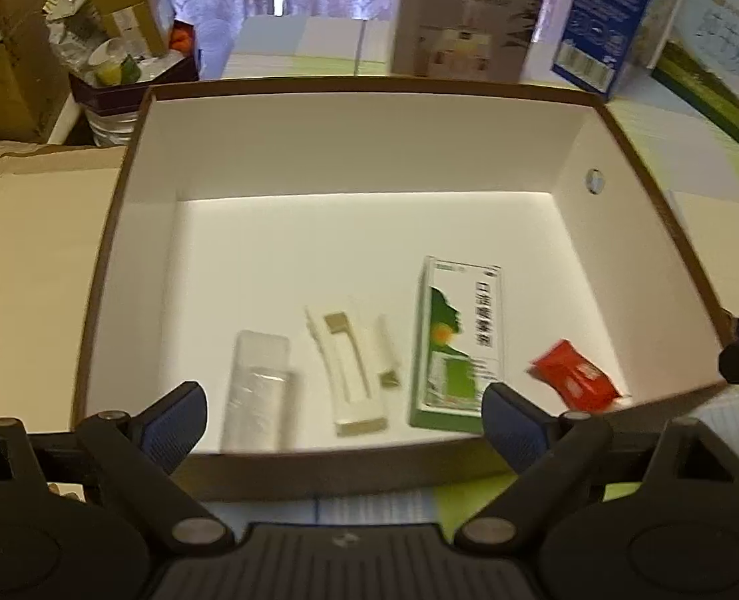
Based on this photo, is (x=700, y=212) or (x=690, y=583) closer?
(x=690, y=583)

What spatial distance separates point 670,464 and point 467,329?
0.231 metres

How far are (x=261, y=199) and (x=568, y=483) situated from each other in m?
0.339

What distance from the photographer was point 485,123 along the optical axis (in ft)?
1.110

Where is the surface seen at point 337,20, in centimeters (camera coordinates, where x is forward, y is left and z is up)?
(54.7, 3.7, 34.5)

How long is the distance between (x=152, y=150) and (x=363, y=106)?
0.141 metres

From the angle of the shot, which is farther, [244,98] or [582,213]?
[582,213]

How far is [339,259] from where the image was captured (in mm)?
356

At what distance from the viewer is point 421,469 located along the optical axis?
0.221 meters

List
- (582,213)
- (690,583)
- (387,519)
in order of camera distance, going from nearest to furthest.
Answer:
(690,583) < (387,519) < (582,213)

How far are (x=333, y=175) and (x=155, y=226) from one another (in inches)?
5.44

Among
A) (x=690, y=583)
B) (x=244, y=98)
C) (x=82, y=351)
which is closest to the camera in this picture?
(x=690, y=583)

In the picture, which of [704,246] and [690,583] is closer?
[690,583]

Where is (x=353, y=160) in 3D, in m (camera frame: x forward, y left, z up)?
(0.355, 0.012, 0.102)

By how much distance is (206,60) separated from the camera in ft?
4.173

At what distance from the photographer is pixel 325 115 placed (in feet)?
1.029

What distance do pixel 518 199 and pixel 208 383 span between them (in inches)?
11.32

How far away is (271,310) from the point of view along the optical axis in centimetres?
32.9

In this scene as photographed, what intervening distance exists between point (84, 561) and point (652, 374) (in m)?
0.332

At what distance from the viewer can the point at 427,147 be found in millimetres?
352

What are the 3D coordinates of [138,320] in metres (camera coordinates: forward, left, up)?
(0.256, 0.128, -0.013)

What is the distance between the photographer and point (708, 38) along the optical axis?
0.483 metres

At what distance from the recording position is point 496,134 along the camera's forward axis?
13.71 inches
